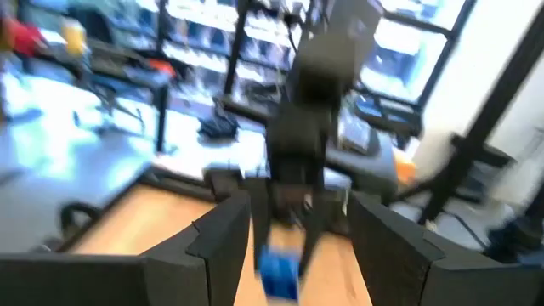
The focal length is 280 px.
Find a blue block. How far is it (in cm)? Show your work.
Location: (278, 263)
Edges: (260, 274), (297, 275)
Size in the image = √((297 − 260)² + (275 − 274)²) = 37 px
True size ≈ 3.1 cm
Depth = focal length × true size ÷ size in the image = 280 × 3.1 ÷ 37 = 23.5 cm
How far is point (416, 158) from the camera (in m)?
3.106
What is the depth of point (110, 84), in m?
2.577
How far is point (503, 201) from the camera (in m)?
3.178
